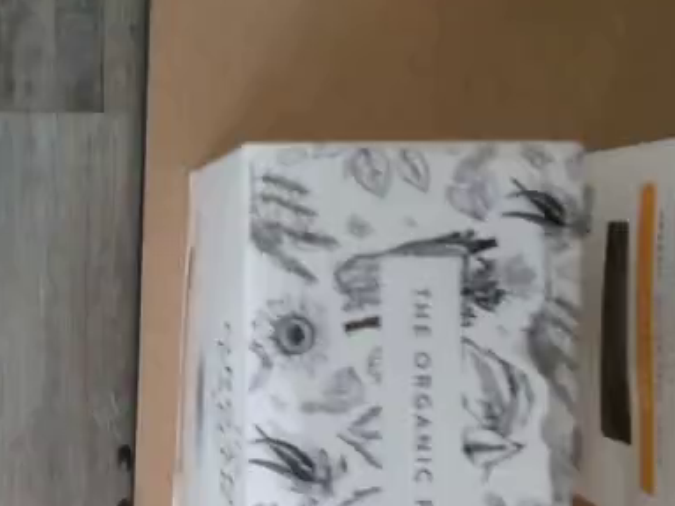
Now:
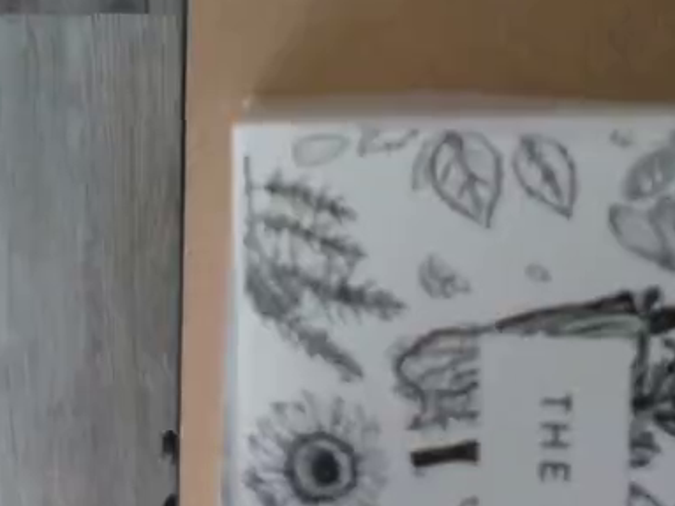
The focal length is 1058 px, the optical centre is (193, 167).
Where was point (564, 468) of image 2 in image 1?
[427, 328]
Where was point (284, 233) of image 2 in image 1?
[272, 203]
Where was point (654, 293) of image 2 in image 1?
[471, 232]
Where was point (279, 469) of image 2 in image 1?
[270, 337]
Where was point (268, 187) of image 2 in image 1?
[263, 178]
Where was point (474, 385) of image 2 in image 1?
[378, 285]
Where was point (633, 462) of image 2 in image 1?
[463, 324]
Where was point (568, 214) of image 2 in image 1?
[425, 191]
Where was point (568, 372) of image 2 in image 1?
[427, 276]
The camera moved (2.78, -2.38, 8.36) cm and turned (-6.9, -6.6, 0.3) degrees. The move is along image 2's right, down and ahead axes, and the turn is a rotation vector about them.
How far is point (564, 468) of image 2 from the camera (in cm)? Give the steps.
In image 1: (427, 328)
Lens distortion: small
With the camera's turn undone = (427, 328) rotated by (6.9, 6.6, -0.3) degrees = (556, 201)
Shift in y = 201 − 468 = -267 px
Pixels from centre = 201 − 167 = 34 px
Depth = (focal length × move down − pixels from centre × move ahead) ÷ shift = (1058 × (-2.38) − 34 × 8.36) ÷ (-267) = (-2518.04 − 284.24) ÷ (-267) = -2802.28 ÷ (-267) = 10.5 cm
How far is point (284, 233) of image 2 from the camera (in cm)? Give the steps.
In image 1: (272, 203)
Lens distortion: small
With the camera's turn undone = (272, 203) rotated by (6.9, 6.6, -0.3) degrees = (397, 74)
Shift in y = 74 − 233 = -159 px
Pixels from centre = 74 − 167 = -93 px
Depth = (focal length × move down − pixels from centre × move ahead) ÷ shift = (1058 × (-2.38) − (-93) × 8.36) ÷ (-159) = (-2518.04 − (-777.48)) ÷ (-159) = -1740.56 ÷ (-159) = 10.9 cm
